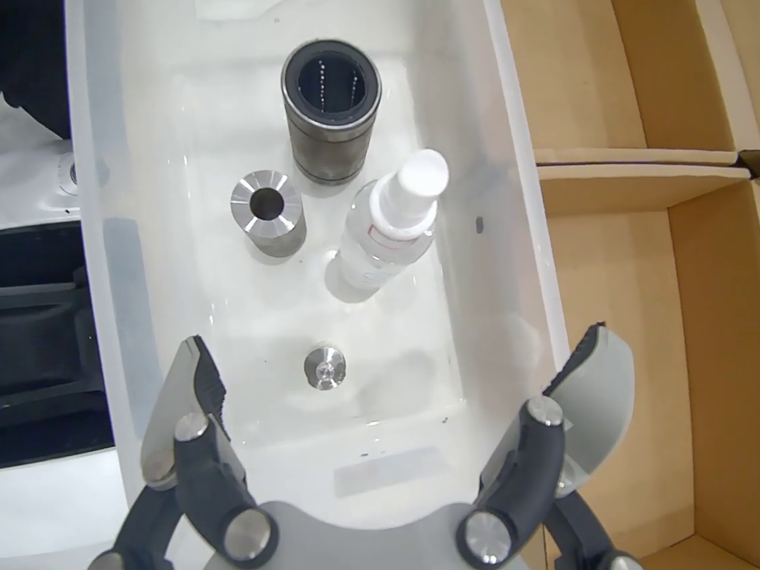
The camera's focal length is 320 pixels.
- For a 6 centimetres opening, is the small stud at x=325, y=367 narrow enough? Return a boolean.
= true
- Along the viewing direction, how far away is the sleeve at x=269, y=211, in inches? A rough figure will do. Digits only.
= 7
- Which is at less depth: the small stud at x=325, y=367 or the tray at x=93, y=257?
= tray
